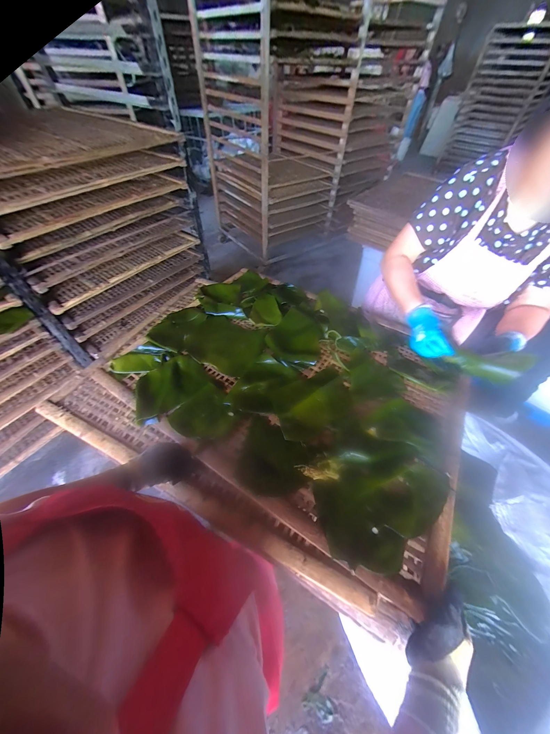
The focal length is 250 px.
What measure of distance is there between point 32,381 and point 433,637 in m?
1.454

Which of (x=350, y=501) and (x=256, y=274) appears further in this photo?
(x=256, y=274)

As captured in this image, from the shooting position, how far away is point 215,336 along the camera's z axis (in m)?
0.836

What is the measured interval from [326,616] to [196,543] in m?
1.176

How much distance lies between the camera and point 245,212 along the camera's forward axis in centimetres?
238.8

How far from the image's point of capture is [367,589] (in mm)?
468

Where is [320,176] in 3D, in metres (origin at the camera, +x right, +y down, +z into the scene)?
(0.374, -1.557, 2.027)

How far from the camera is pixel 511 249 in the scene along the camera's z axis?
65.4cm

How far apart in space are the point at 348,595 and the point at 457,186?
944 mm

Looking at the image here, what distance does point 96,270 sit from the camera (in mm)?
1066

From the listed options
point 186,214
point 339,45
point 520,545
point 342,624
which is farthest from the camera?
point 339,45

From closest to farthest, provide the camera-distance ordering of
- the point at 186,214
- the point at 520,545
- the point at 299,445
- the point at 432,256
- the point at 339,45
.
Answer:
1. the point at 299,445
2. the point at 432,256
3. the point at 520,545
4. the point at 186,214
5. the point at 339,45

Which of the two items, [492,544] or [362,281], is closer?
[492,544]

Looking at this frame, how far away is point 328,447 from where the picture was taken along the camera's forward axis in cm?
57.2

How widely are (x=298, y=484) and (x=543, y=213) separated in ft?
2.843

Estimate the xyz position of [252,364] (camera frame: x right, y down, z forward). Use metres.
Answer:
(-0.068, -0.008, 0.740)

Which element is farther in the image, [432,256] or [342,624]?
[342,624]

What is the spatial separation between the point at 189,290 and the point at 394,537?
1074 millimetres

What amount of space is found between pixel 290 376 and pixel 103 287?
2.894ft

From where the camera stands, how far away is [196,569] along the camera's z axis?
24.3 centimetres

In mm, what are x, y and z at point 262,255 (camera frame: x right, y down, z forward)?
(-117, -1054, 2352)

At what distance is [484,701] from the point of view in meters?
0.766

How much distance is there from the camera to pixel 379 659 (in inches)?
38.29
